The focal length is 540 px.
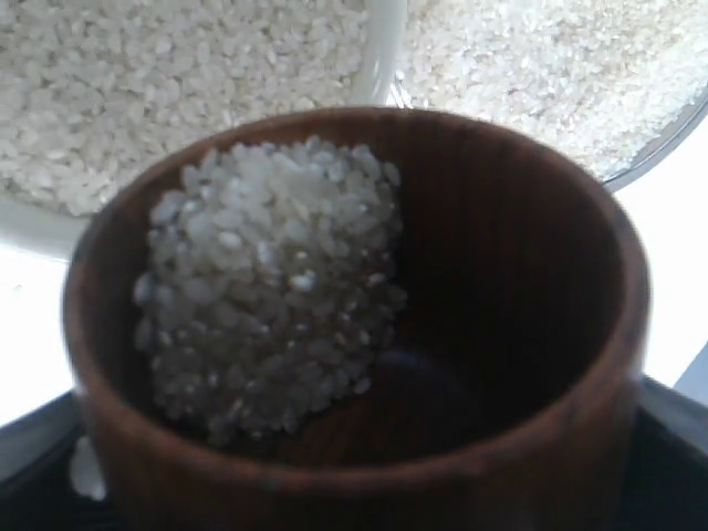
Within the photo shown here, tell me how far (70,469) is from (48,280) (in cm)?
12.5

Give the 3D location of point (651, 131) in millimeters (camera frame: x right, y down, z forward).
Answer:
(137, -52, 253)

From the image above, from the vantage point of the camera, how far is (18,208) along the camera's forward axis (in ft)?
0.421

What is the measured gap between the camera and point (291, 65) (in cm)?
14.3

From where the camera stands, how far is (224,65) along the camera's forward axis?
5.31 inches

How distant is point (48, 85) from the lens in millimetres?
122

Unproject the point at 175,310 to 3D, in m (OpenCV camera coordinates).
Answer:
(-0.029, 0.011, 0.088)

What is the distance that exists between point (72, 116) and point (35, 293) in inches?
3.27

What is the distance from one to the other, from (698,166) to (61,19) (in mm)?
357

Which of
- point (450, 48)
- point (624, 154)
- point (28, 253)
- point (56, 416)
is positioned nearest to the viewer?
point (56, 416)

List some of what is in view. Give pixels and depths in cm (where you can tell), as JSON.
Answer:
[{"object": "white bowl", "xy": [383, 50], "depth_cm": 15.2}, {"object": "wooden cup", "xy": [521, 364]}]

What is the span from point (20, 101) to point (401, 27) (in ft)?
0.312

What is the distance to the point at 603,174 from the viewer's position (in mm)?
246

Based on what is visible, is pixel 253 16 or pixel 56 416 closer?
pixel 56 416

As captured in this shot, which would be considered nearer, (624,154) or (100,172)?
(100,172)

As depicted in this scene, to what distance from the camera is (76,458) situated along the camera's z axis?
0.247ft

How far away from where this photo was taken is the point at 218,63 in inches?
5.28

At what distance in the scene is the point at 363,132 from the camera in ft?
0.341
